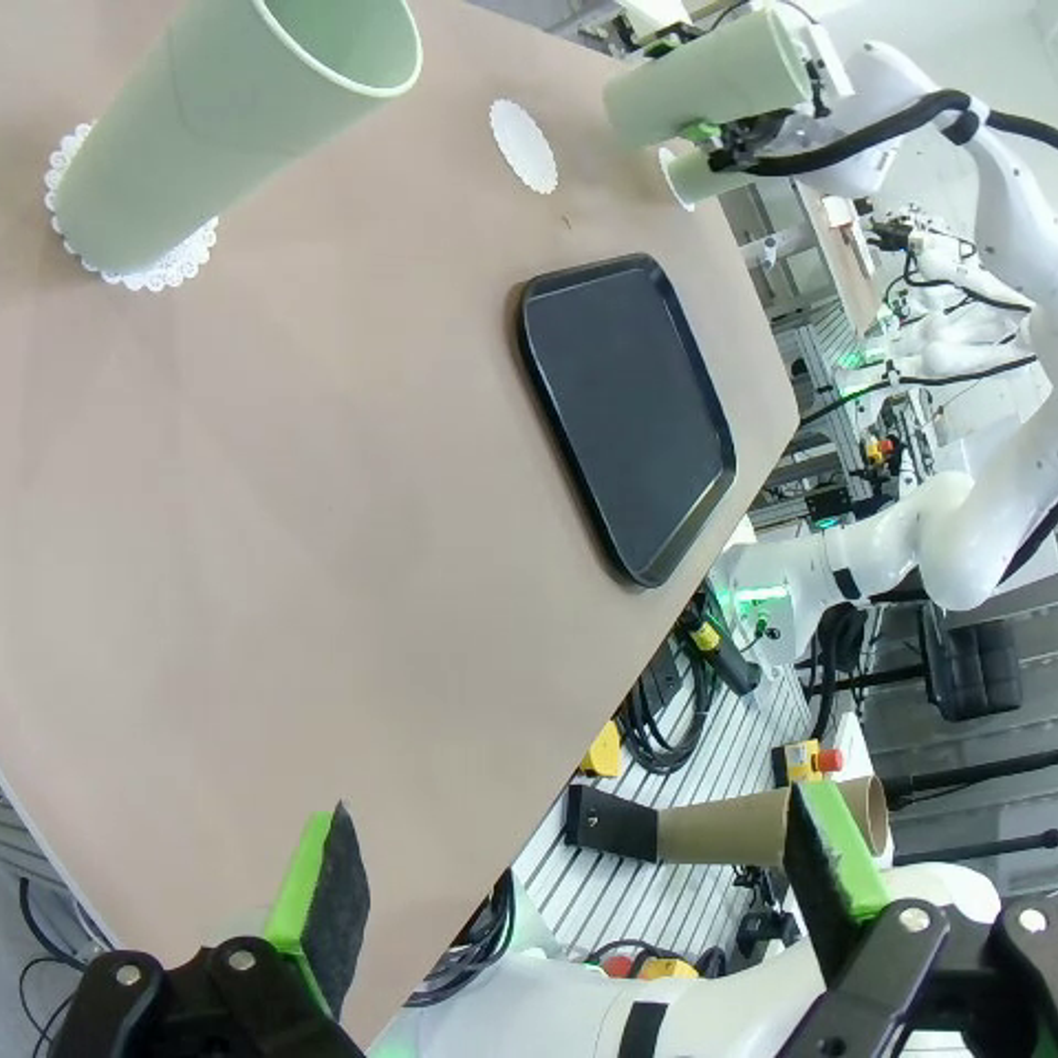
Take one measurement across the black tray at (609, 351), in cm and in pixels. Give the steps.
True size ~ 26.4 cm
Edge pixels: (575, 269), (692, 545)
Apparent size = sqrt((692 - 575)**2 + (545 - 269)**2) = 300 px
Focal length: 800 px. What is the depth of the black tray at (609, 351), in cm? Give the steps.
Distance from the camera = focal length * true size / apparent size = 800 * 26.4 / 300 = 70.4 cm
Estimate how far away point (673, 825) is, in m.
0.831
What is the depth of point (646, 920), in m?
0.783
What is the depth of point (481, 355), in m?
0.526
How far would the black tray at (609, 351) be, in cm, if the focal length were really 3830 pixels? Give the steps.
Distance from the camera = focal length * true size / apparent size = 3830 * 26.4 / 300 = 337.0 cm
